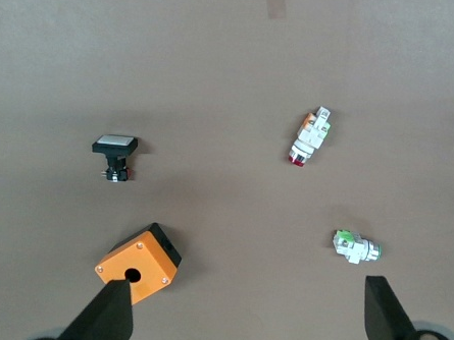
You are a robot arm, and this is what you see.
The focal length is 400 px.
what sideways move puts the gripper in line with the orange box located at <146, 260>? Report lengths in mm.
From here, 158 mm to the left.

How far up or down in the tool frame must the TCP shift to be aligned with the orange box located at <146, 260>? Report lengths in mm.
It's 127 mm down.

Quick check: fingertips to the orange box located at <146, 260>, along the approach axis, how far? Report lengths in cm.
Around 33.6 cm to go.

